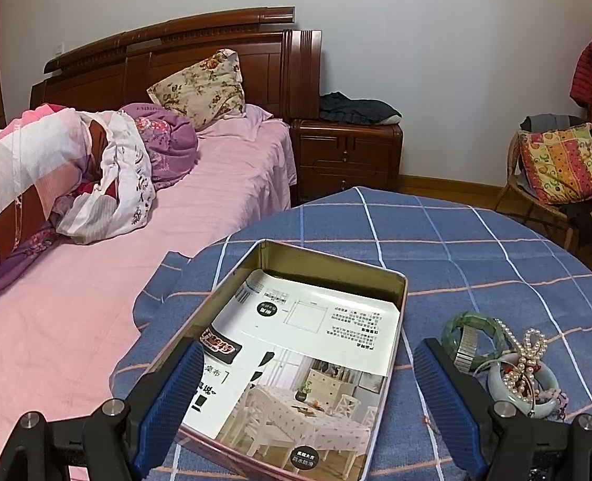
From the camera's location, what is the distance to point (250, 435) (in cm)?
19.2

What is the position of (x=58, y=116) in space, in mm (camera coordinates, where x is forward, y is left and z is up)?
(620, 610, 326)

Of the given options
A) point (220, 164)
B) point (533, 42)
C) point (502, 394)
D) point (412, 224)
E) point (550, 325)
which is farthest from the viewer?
point (533, 42)

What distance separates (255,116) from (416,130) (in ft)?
3.147

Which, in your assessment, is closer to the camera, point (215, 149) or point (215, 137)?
point (215, 149)

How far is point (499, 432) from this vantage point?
0.057m

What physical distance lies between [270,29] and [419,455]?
1.797m

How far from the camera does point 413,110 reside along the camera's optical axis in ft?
5.548

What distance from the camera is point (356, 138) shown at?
1452mm

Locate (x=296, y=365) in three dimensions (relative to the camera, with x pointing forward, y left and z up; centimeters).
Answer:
(24.7, 0.0, -10.1)

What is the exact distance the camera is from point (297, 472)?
0.169m

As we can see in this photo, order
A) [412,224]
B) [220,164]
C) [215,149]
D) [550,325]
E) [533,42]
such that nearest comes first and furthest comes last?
[550,325] → [412,224] → [220,164] → [215,149] → [533,42]

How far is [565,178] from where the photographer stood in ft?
3.094

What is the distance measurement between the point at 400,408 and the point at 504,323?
0.514ft

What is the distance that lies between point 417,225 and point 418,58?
157.9 cm

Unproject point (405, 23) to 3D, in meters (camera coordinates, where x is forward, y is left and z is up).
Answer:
(1.420, -0.589, 1.211)

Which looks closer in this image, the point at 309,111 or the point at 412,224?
the point at 412,224

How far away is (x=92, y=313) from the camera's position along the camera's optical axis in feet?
1.570

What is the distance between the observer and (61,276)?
1.825 ft

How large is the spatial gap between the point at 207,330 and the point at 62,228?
639 mm

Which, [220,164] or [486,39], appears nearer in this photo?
[220,164]

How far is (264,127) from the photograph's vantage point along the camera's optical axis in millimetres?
1409

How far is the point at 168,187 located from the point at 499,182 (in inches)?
78.76
